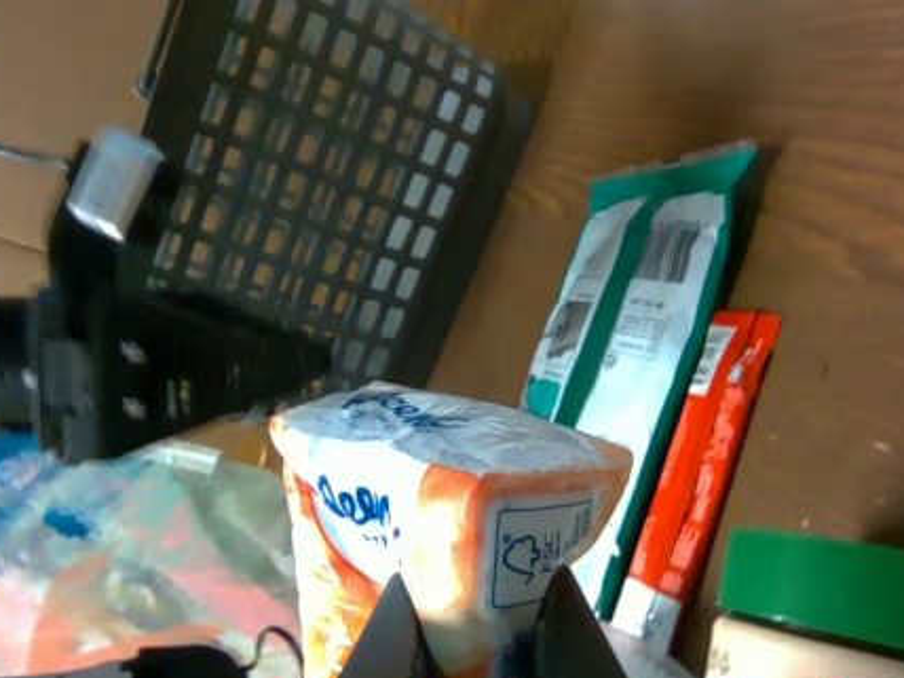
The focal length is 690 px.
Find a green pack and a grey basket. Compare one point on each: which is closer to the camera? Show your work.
Green pack: at (615, 358), depth ≈ 34.3 cm
Grey basket: at (347, 140), depth ≈ 51.4 cm
Compare the depths: 34.3 < 51.4
Answer: green pack
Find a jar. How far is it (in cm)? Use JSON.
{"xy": [854, 655], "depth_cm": 15.3}
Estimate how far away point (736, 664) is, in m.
0.173
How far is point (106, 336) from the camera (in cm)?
24.9
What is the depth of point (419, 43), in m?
0.514
